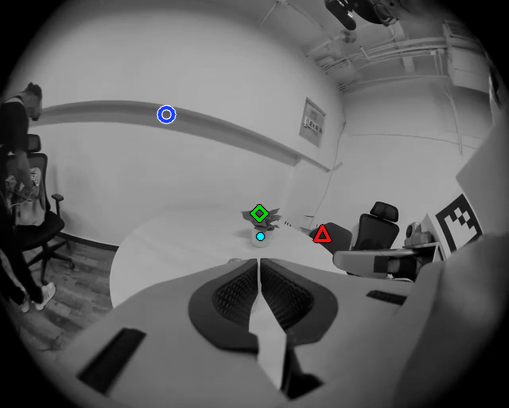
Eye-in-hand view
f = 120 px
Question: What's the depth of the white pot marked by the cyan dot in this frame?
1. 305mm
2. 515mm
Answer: 2

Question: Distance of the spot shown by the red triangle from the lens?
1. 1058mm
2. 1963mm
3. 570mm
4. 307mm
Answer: 1

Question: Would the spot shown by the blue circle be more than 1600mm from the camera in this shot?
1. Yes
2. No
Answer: 2

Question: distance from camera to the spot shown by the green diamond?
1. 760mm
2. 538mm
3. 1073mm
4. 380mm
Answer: 2

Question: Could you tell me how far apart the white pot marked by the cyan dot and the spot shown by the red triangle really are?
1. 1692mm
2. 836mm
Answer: 2

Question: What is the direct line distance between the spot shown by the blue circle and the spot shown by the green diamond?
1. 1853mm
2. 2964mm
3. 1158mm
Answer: 3

